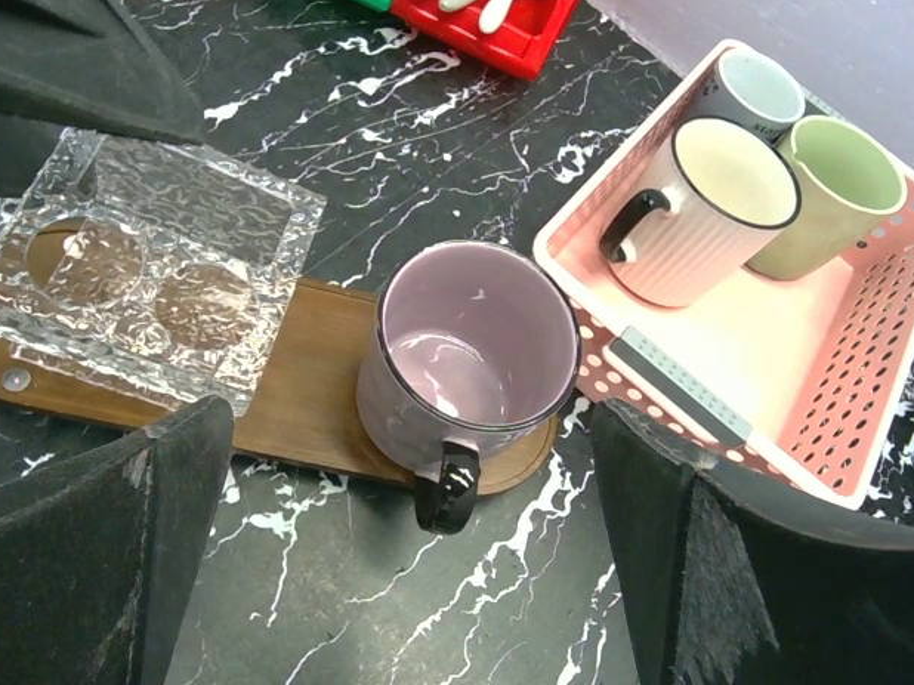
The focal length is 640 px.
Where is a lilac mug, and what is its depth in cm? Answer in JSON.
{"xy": [474, 355], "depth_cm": 35.0}
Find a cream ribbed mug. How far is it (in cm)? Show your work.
Pixel: (716, 200)
Edges: (624, 285), (766, 143)
Size in pixels = √((766 - 624)² + (285 - 143)²) = 201 px
Physical size ≈ 12.3 cm
Depth = focal length · physical size / size in pixels = 640 · 12.3 / 201 = 39.2 cm
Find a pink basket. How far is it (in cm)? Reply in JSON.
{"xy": [794, 348], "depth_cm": 45.8}
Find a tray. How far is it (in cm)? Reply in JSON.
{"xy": [299, 426], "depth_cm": 31.7}
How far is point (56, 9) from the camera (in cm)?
15.3
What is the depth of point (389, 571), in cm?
32.2
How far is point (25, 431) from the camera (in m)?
0.307
